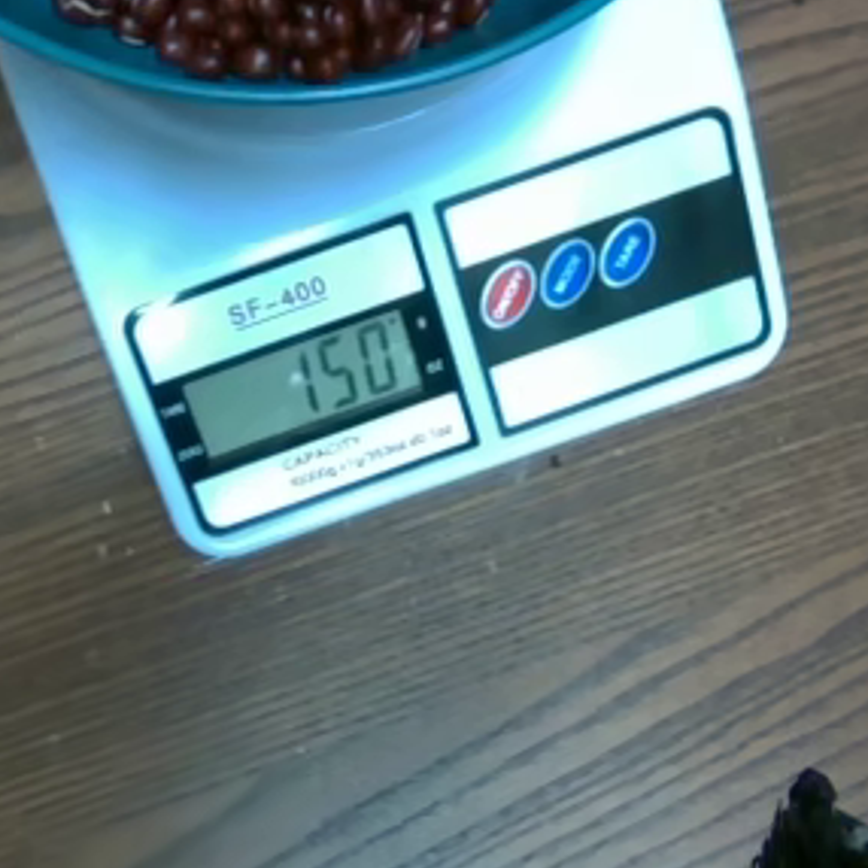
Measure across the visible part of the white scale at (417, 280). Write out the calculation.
Actual span ≈ 15.3 cm
Edge pixels: (88, 309), (741, 91)
Span in the image = √((741 - 88)² + (309 - 91)²) = 688 px
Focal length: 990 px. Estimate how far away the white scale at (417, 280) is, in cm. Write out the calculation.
Depth = focal length · actual span / span in the image = 990 · 15.3 / 688 = 22.0 cm
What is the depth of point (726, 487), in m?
0.253
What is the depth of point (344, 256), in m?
0.219
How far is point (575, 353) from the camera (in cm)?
22.9
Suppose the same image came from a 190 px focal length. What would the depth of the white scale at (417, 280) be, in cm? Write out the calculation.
Depth = focal length · actual span / span in the image = 190 · 15.3 / 688 = 4.2 cm
